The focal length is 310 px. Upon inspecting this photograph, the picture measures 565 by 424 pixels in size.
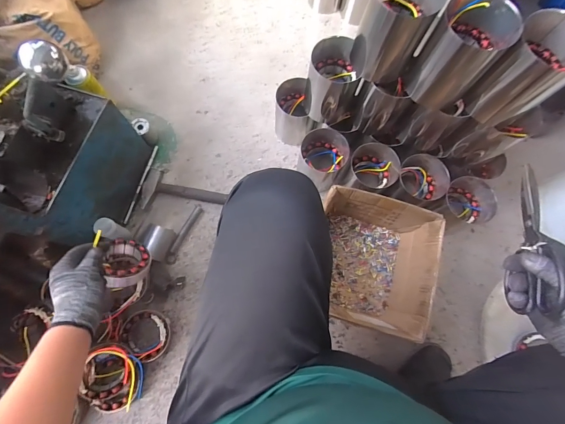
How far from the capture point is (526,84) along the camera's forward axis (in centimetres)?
54.8

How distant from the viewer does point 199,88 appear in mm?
981

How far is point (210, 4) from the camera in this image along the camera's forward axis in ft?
3.486

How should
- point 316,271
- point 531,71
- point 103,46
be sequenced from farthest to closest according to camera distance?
point 103,46
point 531,71
point 316,271

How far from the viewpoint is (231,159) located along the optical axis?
917mm

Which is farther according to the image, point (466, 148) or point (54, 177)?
point (466, 148)

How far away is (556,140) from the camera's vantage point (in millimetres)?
874

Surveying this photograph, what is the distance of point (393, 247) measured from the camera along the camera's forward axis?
853mm

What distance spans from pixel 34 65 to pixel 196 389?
0.373m

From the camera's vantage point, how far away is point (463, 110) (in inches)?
26.44

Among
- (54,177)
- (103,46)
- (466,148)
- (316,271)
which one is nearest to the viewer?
(316,271)

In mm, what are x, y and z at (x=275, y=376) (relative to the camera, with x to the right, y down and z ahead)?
(-9, 199, 380)

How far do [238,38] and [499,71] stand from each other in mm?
802

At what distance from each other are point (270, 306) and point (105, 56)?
1049 millimetres

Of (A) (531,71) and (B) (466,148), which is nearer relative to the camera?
(A) (531,71)

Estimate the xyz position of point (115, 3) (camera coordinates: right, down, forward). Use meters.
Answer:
(-0.580, -0.724, 1.046)

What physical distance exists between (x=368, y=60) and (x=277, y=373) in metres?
0.594

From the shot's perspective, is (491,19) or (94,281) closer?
(94,281)

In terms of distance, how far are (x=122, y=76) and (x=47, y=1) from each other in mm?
246

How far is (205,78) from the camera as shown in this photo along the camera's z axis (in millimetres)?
992

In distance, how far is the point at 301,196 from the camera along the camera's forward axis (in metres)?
0.393

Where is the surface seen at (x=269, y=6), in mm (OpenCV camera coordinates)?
(-47, -736, 1085)

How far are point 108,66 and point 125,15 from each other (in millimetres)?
211
